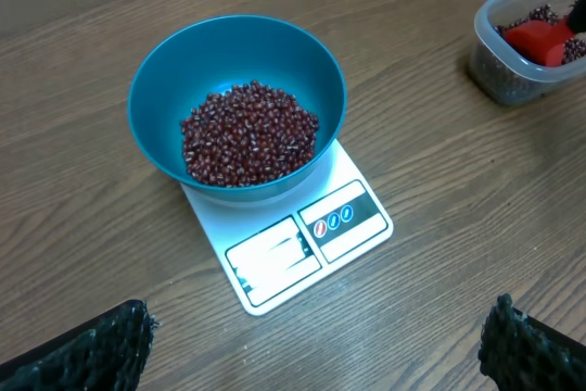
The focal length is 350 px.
### Q: Based on the wrist camera image, which vertical direction must the end effector shift to point directly at the blue bowl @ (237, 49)?
up

### Does the white scale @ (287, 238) lie closer than 30 cm to the tips of the claw?
yep

### If we only count the gripper's forward direction, how far is the blue bowl from the fingertips (cm)?
28.2 cm

### Does the blue bowl sit on the left-hand side of the gripper in this picture?
yep

